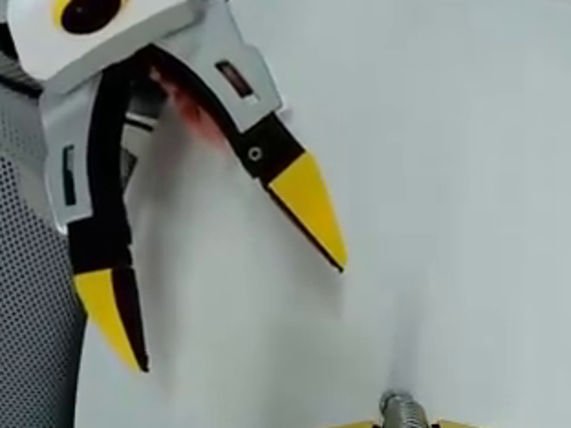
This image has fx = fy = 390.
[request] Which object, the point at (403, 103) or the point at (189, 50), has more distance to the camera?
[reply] the point at (403, 103)
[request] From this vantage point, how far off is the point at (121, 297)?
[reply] 6.0 inches
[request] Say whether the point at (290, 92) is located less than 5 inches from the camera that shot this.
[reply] no
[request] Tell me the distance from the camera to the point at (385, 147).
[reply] 8.8 inches
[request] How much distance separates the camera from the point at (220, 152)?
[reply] 9.5 inches
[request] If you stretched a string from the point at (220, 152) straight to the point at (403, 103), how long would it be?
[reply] 4.7 inches
